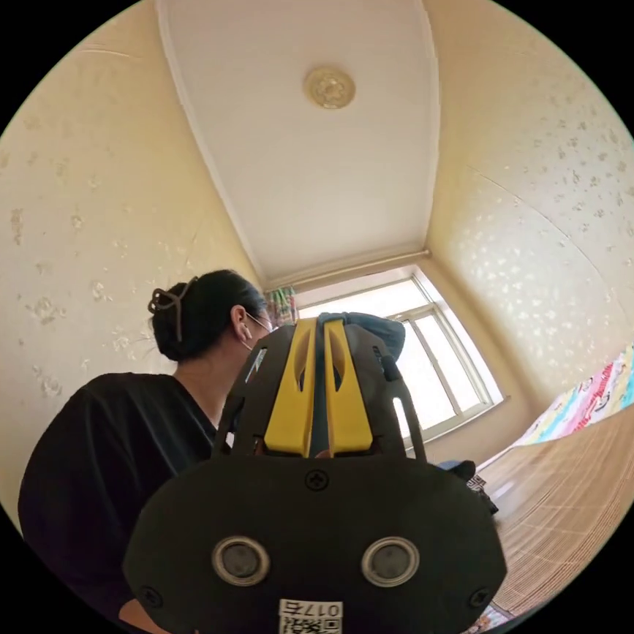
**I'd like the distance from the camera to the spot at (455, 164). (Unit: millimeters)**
Roughly 1772 mm.

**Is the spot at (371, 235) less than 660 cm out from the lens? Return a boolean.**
true

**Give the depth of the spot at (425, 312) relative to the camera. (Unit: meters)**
Somewhere near 2.814 m.

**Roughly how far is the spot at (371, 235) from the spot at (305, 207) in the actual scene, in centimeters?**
That's roughly 112.3 cm.

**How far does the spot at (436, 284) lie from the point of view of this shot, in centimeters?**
275.1 cm from the camera.

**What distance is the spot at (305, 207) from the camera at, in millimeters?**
Looks like 2356 mm.

